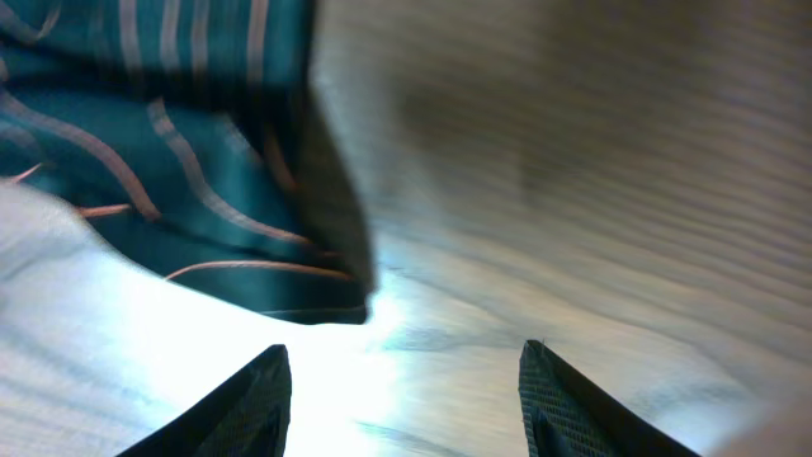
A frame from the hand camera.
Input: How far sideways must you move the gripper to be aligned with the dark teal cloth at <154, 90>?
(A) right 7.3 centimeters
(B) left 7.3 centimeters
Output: (B) left 7.3 centimeters
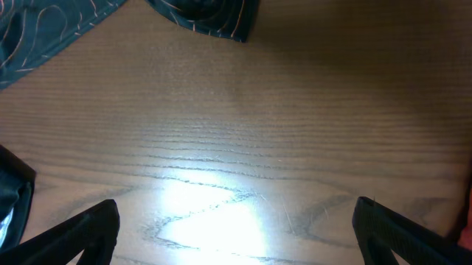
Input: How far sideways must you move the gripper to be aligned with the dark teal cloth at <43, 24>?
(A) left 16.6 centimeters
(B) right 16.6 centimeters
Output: (A) left 16.6 centimeters
